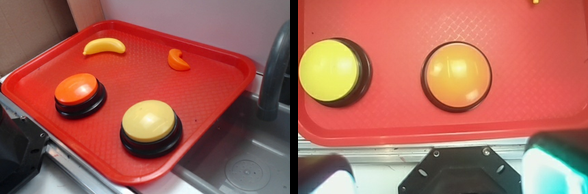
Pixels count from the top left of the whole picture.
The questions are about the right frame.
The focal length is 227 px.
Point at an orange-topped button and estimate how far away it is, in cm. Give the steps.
Pixel: (457, 76)
Opposite edges: (456, 41), (456, 112)
Size in the image = 112 − 41 = 71 px
Actual size ≈ 9.1 cm
Depth = focal length × actual size / size in the image = 227 × 9.1 / 71 = 29.1 cm
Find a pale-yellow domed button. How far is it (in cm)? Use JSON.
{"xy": [330, 71], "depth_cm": 26.9}
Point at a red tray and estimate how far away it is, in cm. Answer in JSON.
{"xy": [440, 9], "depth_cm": 31.6}
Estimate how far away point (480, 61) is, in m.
0.286
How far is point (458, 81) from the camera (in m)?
0.280
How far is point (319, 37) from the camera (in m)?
0.312
